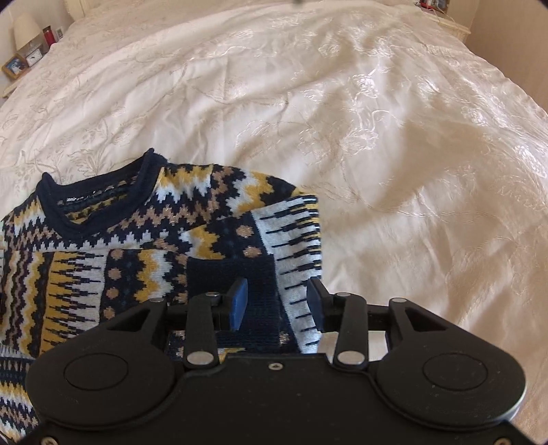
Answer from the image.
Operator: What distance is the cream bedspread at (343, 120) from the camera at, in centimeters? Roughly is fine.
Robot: 26 centimeters
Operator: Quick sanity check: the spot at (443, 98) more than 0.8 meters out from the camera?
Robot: no
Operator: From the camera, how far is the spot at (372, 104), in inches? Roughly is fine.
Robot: 11 inches
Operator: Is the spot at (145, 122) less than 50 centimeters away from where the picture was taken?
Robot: yes
